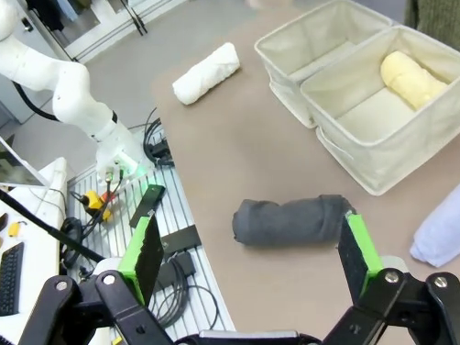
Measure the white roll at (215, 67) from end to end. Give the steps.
True size ~ 21.3 cm
Edges: (177, 96), (236, 52)
Size in the image = sqrt((236 - 177)**2 + (96 - 52)**2) = 74 px
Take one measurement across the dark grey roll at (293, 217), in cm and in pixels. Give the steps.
True size ~ 7.5 cm
Edges: (292, 201), (295, 245)
Size in the image = sqrt((295 - 292)**2 + (245 - 201)**2) = 44 px
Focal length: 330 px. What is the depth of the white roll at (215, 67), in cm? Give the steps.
Distance from the camera = focal length * true size / size in the image = 330 * 21.3 / 74 = 95.0 cm
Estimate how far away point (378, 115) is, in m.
0.681
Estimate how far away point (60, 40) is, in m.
3.988
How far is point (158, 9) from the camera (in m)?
4.207
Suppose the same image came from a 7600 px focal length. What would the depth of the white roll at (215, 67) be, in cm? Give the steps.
Distance from the camera = focal length * true size / size in the image = 7600 * 21.3 / 74 = 2187.6 cm
